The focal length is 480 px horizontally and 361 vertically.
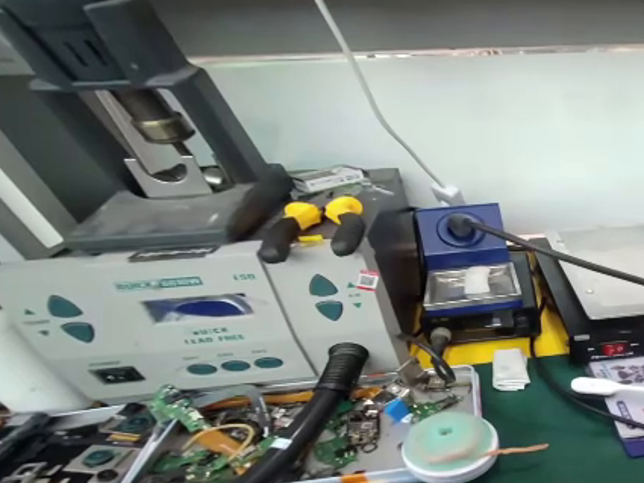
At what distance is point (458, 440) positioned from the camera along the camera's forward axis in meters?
0.225

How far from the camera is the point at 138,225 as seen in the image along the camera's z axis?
1.113 ft

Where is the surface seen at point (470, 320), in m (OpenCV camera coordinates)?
(0.102, 0.076, 0.360)

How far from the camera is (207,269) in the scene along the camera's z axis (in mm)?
313

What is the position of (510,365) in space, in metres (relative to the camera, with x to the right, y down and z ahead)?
(0.118, 0.112, 0.313)

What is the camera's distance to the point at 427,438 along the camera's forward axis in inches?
9.16

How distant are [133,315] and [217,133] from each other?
14.4 cm

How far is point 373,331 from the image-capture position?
307 mm

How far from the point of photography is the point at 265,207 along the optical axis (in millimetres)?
371

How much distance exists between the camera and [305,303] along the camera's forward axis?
30.9 cm

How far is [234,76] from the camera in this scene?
55.7cm

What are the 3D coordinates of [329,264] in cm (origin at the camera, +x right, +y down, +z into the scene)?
(0.4, 1.7, 29.6)

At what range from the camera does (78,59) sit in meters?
0.329
